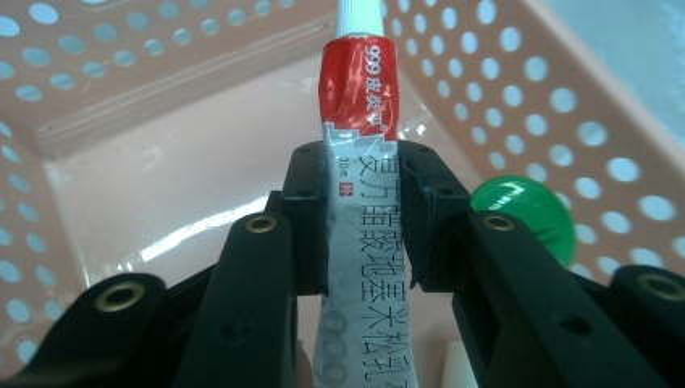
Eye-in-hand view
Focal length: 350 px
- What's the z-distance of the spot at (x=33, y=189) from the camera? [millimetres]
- About 158 millimetres.
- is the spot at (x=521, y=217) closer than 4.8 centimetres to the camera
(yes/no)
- No.
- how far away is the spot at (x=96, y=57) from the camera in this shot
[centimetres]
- About 16.7 centimetres.
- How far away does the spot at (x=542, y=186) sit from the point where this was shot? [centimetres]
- About 12.4 centimetres.
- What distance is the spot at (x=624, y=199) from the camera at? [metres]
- About 0.118 metres.
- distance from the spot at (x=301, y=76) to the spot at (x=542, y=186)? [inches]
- About 5.4 inches.
